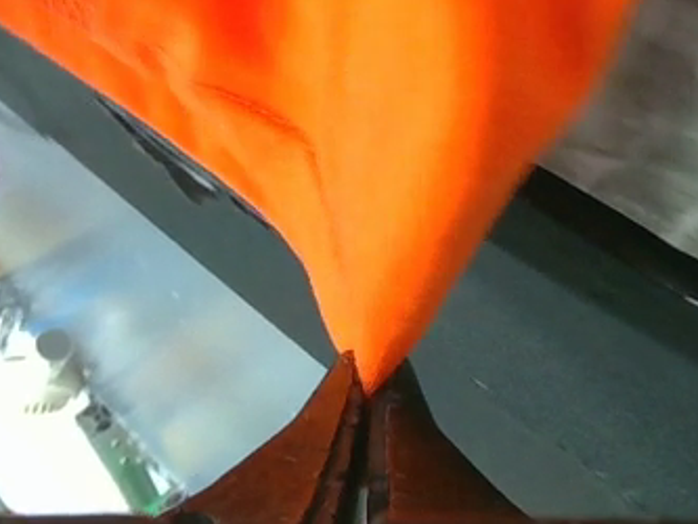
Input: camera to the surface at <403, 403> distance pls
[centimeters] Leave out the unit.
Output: 11.2
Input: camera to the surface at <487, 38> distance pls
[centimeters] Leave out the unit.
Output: 11.2
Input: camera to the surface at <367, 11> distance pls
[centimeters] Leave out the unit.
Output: 12.7
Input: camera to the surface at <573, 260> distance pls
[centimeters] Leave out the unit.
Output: 15.2
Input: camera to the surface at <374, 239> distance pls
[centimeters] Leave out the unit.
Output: 13.3
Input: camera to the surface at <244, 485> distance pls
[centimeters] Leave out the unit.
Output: 8.6
